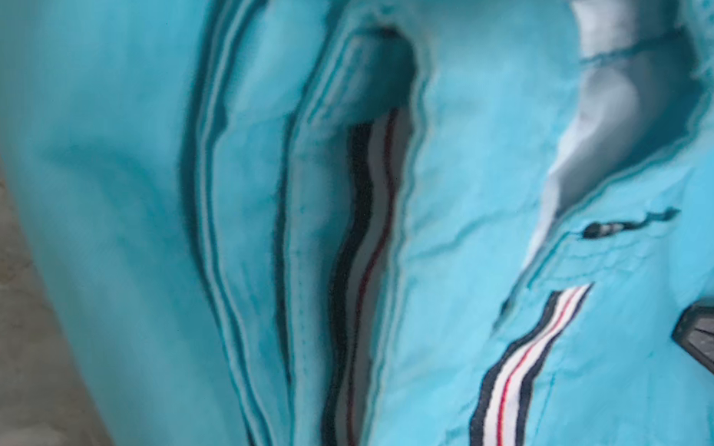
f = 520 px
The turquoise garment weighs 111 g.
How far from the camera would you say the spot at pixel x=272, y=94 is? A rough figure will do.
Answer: 69mm.
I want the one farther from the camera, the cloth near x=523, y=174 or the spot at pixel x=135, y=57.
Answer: The cloth near x=523, y=174, by depth.
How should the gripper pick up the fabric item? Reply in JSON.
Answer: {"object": "turquoise garment", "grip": "pinch a fold of the fabric", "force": "gentle", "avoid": "snagging the seams or striped trim"}
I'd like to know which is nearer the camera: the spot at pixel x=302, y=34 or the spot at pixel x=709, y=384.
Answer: Pretty sure it's the spot at pixel x=302, y=34.
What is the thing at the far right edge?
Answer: It is a dark, angular, hard-looking piece, only partly in view, possibly the tip of a gripper finger.
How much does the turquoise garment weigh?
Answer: It weighs 111 g.
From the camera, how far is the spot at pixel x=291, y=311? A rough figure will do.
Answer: About 86mm.
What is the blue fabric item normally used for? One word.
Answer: Wearing
